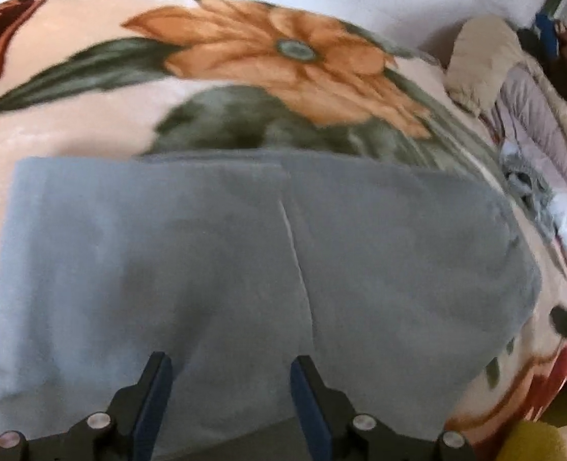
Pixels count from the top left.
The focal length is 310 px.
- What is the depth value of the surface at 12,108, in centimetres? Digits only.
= 19
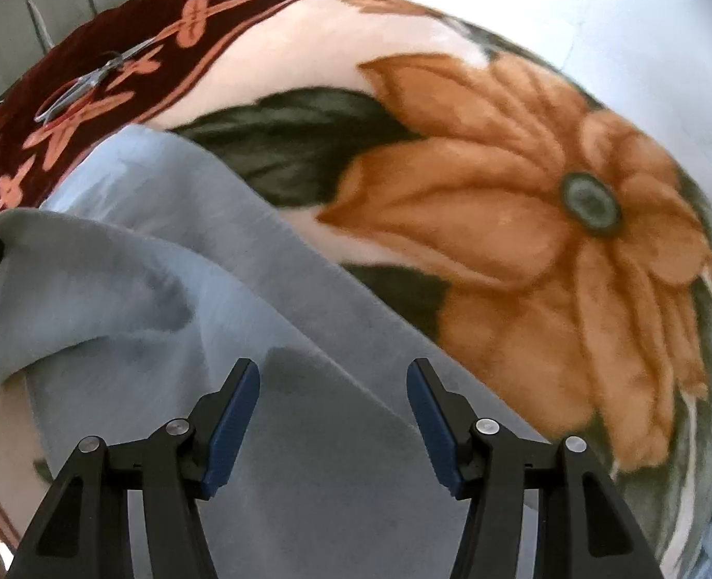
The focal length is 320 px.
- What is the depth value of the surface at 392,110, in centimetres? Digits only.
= 25
